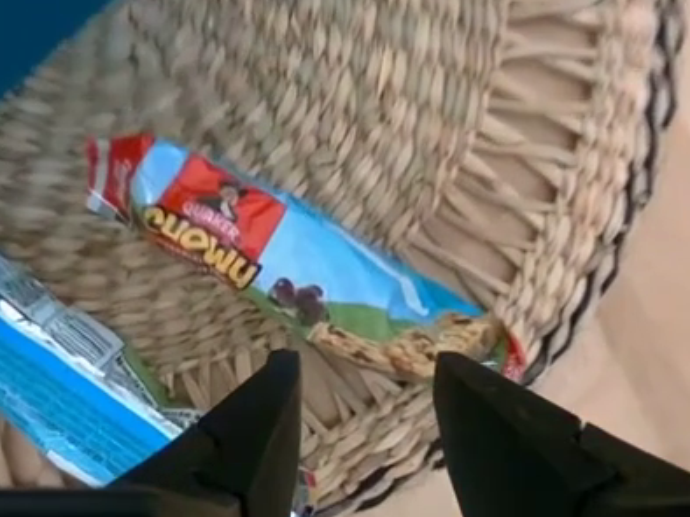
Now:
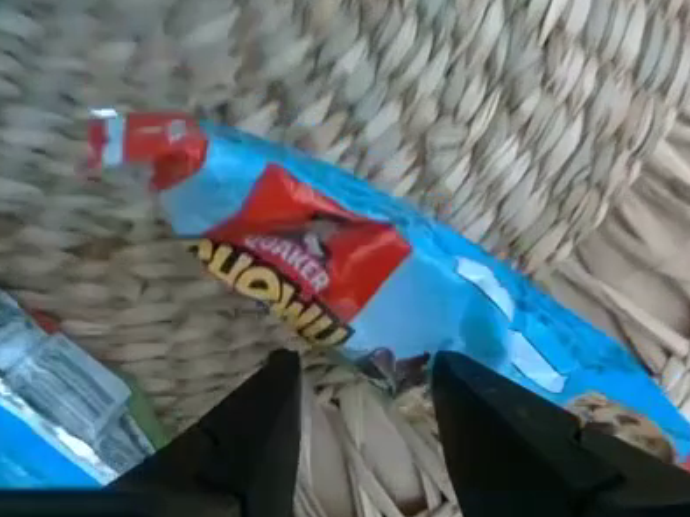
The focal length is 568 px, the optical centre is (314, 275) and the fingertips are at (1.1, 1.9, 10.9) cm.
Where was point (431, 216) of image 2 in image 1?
[319, 210]
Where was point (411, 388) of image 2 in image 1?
[318, 322]
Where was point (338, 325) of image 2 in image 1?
[250, 263]
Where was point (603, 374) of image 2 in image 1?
[450, 307]
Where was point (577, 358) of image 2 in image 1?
[432, 297]
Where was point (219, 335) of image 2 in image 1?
[183, 304]
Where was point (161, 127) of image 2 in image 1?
[130, 138]
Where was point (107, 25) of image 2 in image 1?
[96, 104]
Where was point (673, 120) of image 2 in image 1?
[473, 137]
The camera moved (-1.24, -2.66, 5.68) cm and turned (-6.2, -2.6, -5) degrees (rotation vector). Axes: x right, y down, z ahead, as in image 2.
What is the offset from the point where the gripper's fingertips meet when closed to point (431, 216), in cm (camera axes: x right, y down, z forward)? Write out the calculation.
In image 1: (319, 210)
Lens distortion: small
Corrected for the turn = (319, 210) rotated by (6.2, 2.6, 5) degrees = (354, 148)
Disparity in x = 354 − 431 = -77 px
Pixels from centre = 354 − 314 = 40 px
Depth = (focal length × move right − pixels from centre × move ahead) ÷ disparity = (568 × (-1.24) − 40 × 5.68) ÷ (-77) = (-704.32 − 227.2) ÷ (-77) = -931.52 ÷ (-77) = 12.1 cm
Right of the camera = (x − centre x) × depth ÷ focal length = (431 − 314) × 12.1 ÷ 568 = 2.5 cm
Down from the camera = (y − centre y) × depth ÷ focal length = (216 − 275) × 12.1 ÷ 568 = -1.3 cm
Offset = (right, down, depth) − fingertips = (2.5, -1.3, 12.1) − (1.1, 1.9, 10.9) = (1.4, -3.2, 1.2) cm
If I closed now, would that point be between the fingertips? no
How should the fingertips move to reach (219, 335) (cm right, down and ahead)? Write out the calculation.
In image 1: (183, 304)
Lens distortion: small
Corrected for the turn = (183, 304) rotated by (6.2, 2.6, 5) degrees = (210, 232)
Disparity in y = 232 − 335 = -103 px
Pixels from centre = 232 − 275 = -43 px
Depth = (focal length × move down − pixels from centre × move ahead) ÷ disparity = (568 × (-2.66) − (-43) × 5.68) ÷ (-103) = (-1510.88 − (-244.24)) ÷ (-103) = -1266.64 ÷ (-103) = 12.3 cm
Right of the camera = (x − centre x) × depth ÷ focal length = (219 − 314) × 12.3 ÷ 568 = -2.1 cm
Down from the camera = (y − centre y) × depth ÷ focal length = (335 − 275) × 12.3 ÷ 568 = 1.3 cm
Offset = (right, down, depth) − fingertips = (-2.1, 1.3, 12.3) − (1.1, 1.9, 10.9) = (-3.2, -0.6, 1.4) cm
If I closed now, would that point be between the fingertips? maybe
